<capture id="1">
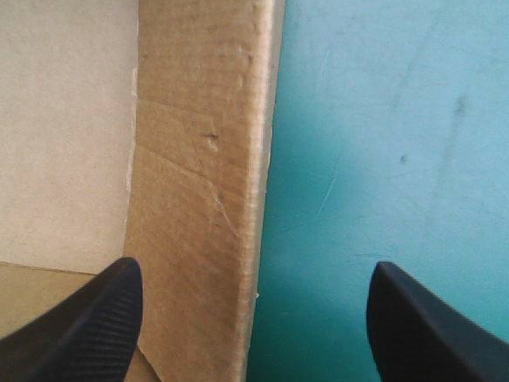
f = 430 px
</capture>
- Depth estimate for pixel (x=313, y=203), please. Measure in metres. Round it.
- 0.23 m
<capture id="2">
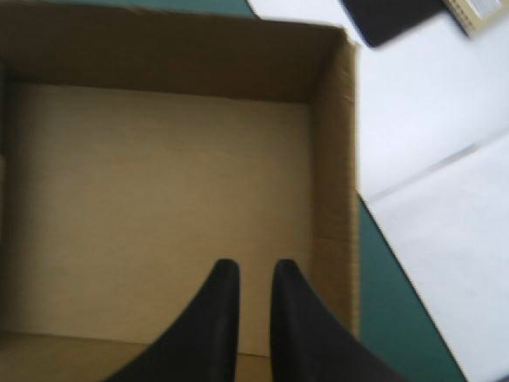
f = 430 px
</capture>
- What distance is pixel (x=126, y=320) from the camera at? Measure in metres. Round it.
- 0.31 m
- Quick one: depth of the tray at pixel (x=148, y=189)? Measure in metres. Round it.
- 0.32 m
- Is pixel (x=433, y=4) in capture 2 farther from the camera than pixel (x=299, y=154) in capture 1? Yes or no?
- yes
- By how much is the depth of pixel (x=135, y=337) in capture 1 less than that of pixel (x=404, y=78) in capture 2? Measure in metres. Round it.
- 0.23 m
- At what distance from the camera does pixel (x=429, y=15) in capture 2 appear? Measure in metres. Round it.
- 0.35 m
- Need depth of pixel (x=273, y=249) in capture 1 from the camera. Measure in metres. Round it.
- 0.23 m
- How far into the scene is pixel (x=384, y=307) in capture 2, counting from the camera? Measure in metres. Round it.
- 0.31 m
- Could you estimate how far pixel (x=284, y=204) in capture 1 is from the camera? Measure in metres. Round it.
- 0.23 m
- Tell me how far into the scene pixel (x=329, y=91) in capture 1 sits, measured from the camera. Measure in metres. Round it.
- 0.22 m
